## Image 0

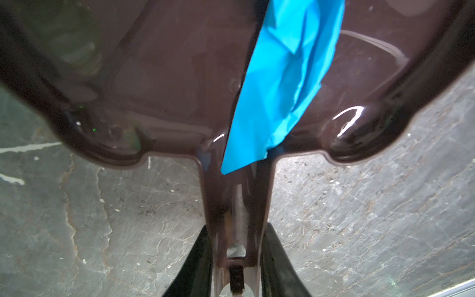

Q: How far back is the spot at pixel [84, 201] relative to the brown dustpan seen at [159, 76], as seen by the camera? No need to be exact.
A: approx. 0.03 m
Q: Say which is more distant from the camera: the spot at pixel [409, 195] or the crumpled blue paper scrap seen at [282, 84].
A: the spot at pixel [409, 195]
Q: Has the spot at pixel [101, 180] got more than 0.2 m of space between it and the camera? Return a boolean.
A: false
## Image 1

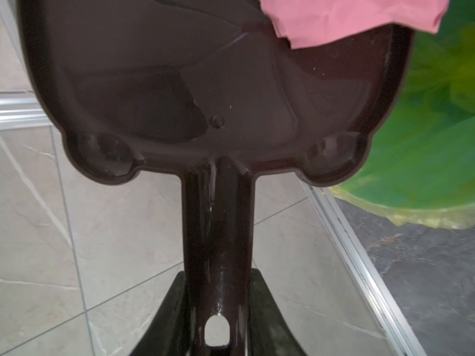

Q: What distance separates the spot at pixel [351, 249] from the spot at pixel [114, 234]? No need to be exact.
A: approx. 0.44 m
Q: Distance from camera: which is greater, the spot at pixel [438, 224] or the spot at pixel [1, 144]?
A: the spot at pixel [1, 144]
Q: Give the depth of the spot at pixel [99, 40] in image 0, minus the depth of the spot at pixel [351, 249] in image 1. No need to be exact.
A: -0.37 m
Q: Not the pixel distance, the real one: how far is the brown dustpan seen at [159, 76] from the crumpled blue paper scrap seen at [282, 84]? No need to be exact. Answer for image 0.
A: approx. 0.05 m
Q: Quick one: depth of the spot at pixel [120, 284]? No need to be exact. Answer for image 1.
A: approx. 0.27 m
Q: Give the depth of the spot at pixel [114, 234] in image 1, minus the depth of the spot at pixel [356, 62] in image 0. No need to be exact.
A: 0.22 m
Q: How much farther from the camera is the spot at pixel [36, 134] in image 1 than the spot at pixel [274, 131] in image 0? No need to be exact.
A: 0.21 m
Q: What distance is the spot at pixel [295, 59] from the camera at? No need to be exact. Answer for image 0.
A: approx. 0.06 m
